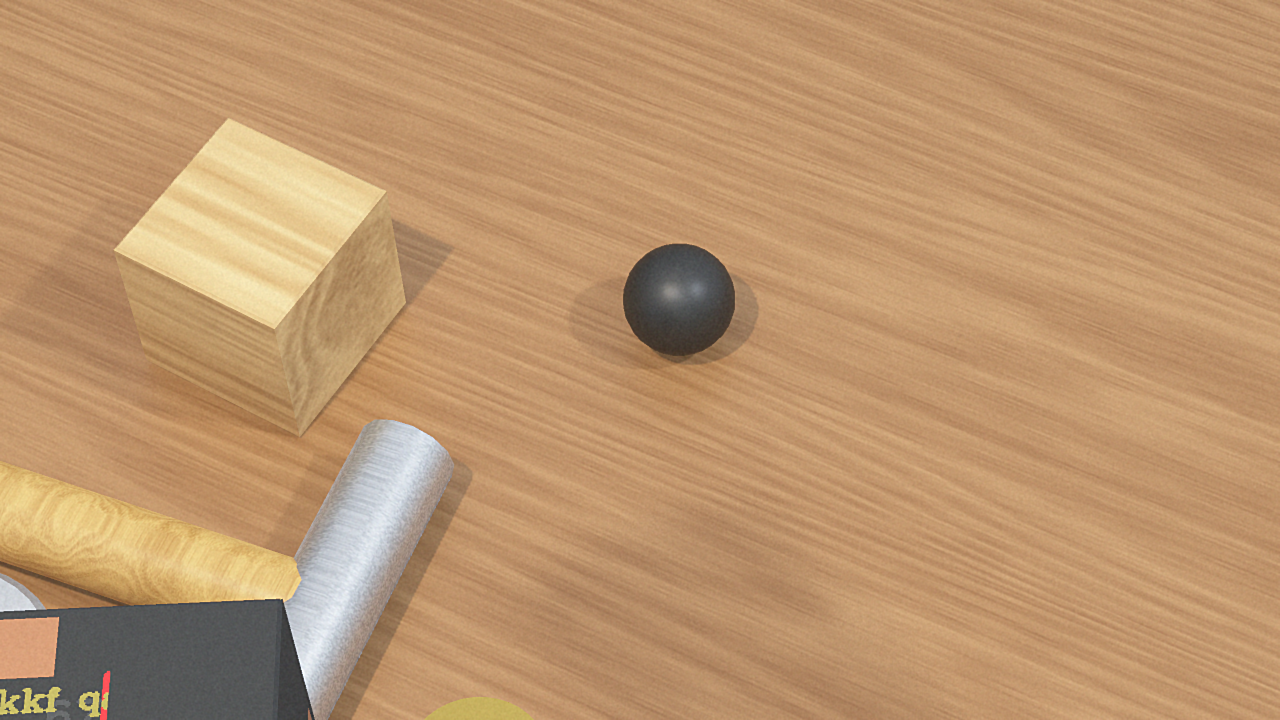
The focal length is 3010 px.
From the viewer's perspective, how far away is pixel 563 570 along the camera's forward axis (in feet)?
2.612

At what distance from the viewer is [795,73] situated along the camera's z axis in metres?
0.892

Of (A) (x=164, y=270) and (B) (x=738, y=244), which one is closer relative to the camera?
(A) (x=164, y=270)

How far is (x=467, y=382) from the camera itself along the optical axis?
2.730 ft

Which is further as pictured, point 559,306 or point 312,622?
point 559,306

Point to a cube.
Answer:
(263, 275)

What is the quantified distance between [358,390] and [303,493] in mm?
36

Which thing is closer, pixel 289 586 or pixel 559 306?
pixel 289 586

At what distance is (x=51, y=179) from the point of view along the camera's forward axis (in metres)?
0.879

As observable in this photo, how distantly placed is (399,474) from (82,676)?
223mm

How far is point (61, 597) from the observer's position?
2.616 feet

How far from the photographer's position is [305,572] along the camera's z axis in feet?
2.523

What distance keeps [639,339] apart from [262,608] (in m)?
0.266

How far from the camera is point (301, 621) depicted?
0.760 metres

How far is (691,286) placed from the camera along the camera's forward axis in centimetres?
81.2

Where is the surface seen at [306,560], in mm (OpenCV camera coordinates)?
(-86, 51, 772)

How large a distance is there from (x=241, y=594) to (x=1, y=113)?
20.4cm

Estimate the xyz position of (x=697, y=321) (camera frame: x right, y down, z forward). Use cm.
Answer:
(1.6, -1.0, 81.3)
